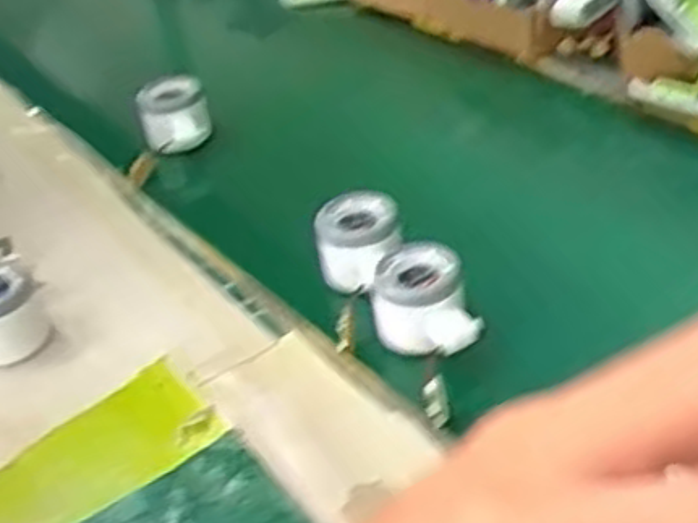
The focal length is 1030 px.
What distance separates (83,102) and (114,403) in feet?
6.325

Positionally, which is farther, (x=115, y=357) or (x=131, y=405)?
(x=115, y=357)

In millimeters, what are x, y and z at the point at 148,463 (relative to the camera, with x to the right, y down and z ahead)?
(-121, 122, 622)

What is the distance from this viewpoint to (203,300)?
0.745m

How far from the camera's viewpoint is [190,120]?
93.9 centimetres

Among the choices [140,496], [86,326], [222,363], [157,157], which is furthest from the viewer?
[157,157]

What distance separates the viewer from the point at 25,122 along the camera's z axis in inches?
40.27

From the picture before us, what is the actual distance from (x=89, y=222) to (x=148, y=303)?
17.5cm

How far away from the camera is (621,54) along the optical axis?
36.42 inches

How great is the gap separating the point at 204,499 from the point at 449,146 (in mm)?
899

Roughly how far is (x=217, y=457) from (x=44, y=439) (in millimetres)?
114

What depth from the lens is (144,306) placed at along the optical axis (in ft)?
2.492

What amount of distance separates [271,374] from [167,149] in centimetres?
33.4

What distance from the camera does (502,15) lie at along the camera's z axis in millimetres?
1032

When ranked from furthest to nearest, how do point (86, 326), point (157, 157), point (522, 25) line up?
point (522, 25)
point (157, 157)
point (86, 326)

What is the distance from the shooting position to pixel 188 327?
2.348 feet

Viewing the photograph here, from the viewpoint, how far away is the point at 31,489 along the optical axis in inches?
24.08

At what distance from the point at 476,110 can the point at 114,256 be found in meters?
0.622

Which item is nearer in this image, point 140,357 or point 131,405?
point 131,405

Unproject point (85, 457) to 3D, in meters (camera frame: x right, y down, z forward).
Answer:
(-0.160, 0.119, 0.630)

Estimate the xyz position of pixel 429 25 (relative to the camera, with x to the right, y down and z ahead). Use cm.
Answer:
(8.6, -25.1, 108.4)

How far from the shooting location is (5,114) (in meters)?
1.032

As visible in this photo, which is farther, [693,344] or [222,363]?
[222,363]
